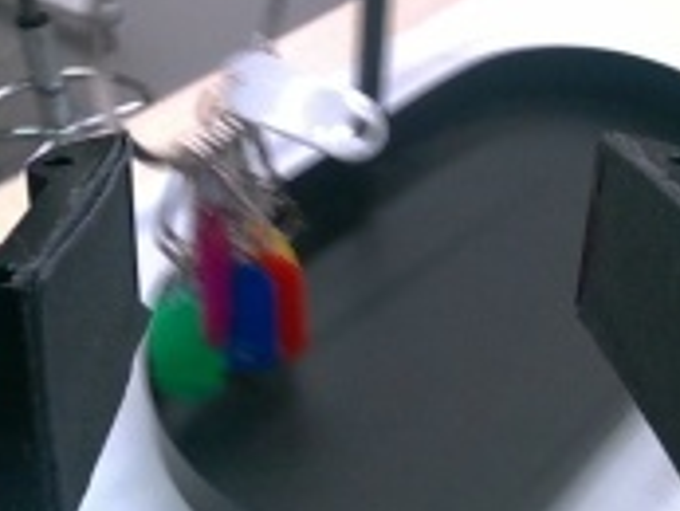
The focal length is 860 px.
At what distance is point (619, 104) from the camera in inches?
16.63

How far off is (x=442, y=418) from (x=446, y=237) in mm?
91

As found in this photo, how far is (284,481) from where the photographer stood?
0.917 feet

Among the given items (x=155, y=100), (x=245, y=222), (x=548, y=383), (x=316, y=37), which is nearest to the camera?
(x=245, y=222)

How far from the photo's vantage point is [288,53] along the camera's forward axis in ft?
1.66

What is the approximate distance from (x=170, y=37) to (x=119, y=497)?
1575 mm

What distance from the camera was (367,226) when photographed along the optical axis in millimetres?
368

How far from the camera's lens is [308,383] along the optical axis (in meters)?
0.31

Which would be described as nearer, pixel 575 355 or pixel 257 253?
pixel 257 253

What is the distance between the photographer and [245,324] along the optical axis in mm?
283

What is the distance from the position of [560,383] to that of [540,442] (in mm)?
27

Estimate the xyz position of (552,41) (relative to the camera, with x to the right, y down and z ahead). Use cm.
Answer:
(12.0, -12.2, 48.6)

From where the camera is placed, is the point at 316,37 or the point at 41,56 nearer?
the point at 316,37

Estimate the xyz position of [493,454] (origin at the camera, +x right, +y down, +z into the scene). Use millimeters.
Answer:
(50, 65, 289)

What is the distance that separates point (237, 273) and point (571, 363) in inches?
5.08

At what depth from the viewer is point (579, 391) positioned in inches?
12.12

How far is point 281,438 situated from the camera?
0.957 ft

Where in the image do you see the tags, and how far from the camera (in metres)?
(241, 296), 0.275 metres
